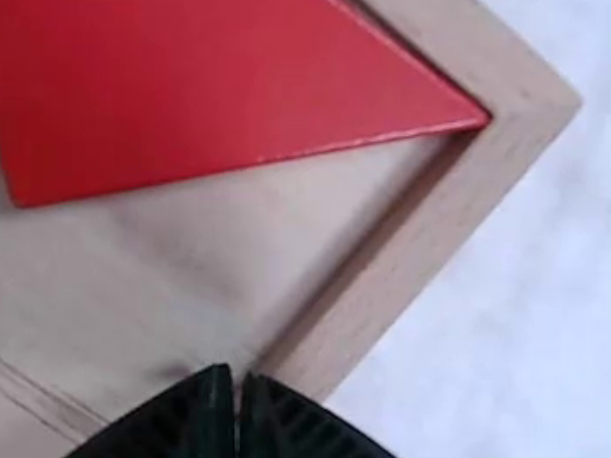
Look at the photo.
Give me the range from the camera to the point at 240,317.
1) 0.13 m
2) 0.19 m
1
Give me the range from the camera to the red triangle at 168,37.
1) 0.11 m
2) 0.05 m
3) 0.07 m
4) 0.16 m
1
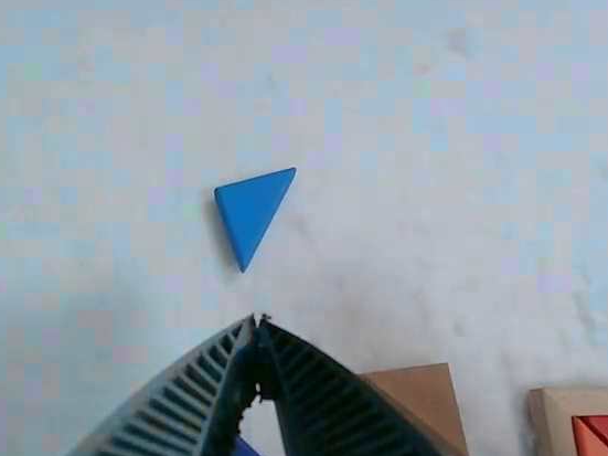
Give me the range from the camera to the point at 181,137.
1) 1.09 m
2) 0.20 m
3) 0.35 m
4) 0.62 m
2
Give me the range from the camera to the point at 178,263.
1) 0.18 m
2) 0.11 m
1
